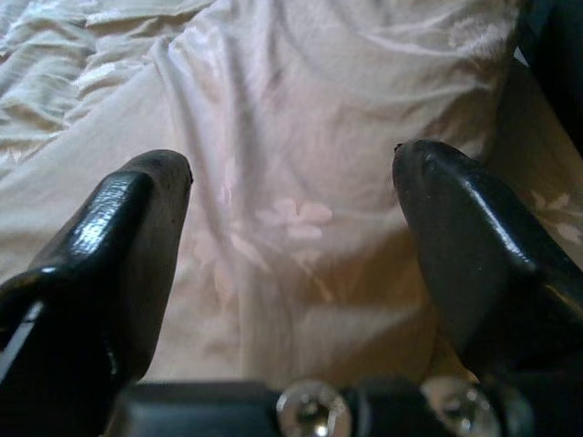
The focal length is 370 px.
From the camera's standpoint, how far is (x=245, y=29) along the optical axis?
1.238 feet

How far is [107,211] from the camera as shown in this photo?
2.39 inches

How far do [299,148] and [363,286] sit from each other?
118 millimetres

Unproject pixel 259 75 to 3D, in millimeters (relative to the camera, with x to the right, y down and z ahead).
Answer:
(-26, -128, 331)

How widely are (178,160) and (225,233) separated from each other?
5.61 inches

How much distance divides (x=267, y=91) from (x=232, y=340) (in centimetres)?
21.4

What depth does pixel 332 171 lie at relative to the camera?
0.26 m

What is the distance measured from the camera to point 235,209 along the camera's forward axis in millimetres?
236

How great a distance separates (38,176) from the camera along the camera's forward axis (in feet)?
0.97

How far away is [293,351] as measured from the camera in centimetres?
18.9

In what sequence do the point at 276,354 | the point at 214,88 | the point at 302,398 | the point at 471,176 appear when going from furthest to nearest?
the point at 214,88, the point at 276,354, the point at 471,176, the point at 302,398

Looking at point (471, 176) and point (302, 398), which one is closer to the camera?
point (302, 398)

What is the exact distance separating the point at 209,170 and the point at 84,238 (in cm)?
21.6

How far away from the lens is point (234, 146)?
274 mm

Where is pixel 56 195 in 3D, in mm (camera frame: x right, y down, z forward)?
(-177, -15, 280)

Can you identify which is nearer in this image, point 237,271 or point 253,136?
point 237,271

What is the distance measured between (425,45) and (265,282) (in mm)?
268

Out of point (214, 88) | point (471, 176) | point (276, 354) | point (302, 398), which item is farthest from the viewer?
point (214, 88)

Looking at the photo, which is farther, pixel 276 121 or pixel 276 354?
pixel 276 121

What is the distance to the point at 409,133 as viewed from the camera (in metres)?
0.27

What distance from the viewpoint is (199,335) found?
19.8 cm

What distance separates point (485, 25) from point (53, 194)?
0.41 m

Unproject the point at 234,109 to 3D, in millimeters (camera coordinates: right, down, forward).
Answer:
(-44, -88, 305)
